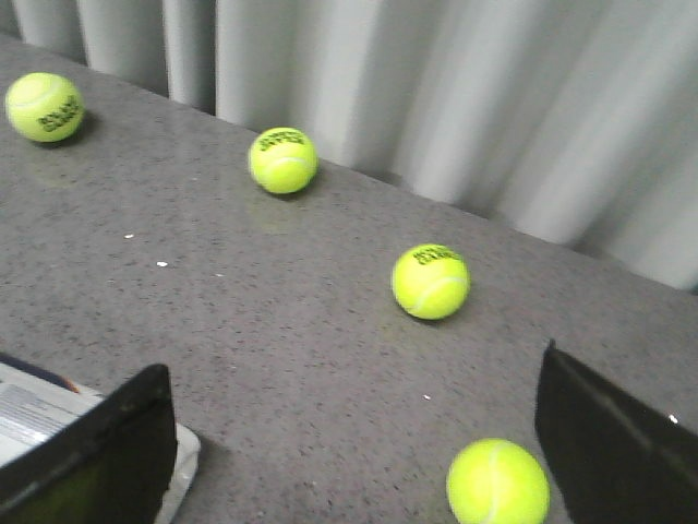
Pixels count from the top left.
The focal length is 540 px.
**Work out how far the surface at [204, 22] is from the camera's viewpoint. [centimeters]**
Approx. 57.7 cm.

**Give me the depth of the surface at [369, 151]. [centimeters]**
Approx. 61.4 cm.

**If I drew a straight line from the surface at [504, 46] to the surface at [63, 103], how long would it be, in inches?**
Approx. 16.6 in.

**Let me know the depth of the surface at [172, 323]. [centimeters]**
Approx. 45.6 cm.

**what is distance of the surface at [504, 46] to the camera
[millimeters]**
Approx. 476 mm.

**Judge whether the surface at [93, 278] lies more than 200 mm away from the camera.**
Yes.

